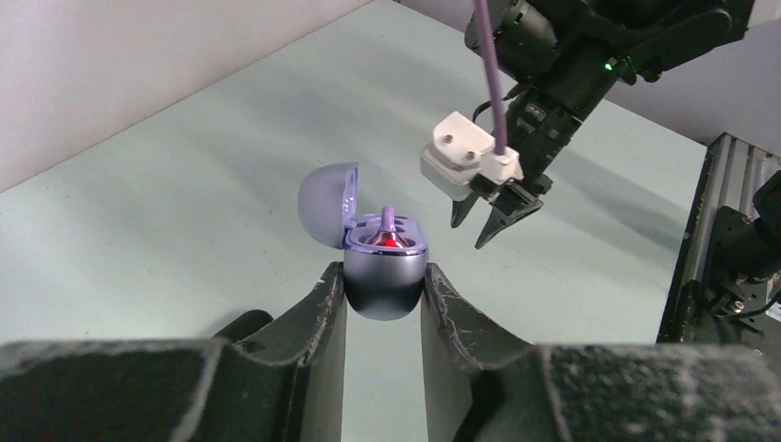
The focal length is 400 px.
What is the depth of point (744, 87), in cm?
65.6
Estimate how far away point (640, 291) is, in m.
0.490
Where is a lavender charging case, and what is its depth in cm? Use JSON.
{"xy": [383, 269], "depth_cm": 12.0}
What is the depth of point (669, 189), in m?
0.609
